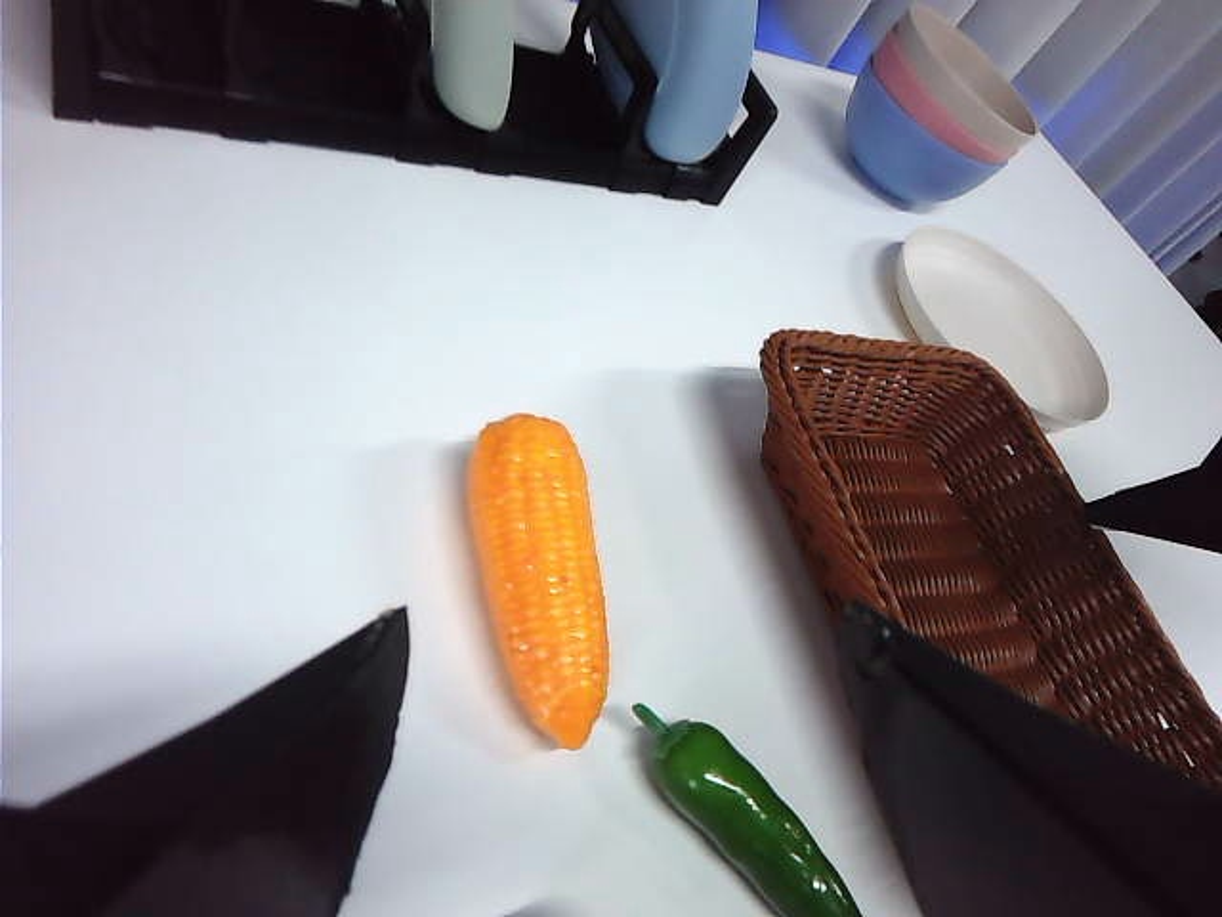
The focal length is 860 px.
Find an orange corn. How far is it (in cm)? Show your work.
Location: (531, 524)
Opposite edges: (516, 415), (564, 746)
Size in pixels = √((564 − 516)² + (746 − 415)²) = 334 px
Real size ≈ 13.1 cm
Depth = focal length × real size / size in pixels = 860 × 13.1 / 334 = 33.7 cm
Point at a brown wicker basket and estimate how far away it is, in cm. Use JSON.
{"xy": [930, 501], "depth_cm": 49.6}
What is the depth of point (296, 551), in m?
0.334
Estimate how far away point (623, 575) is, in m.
0.393
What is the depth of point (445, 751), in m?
0.315
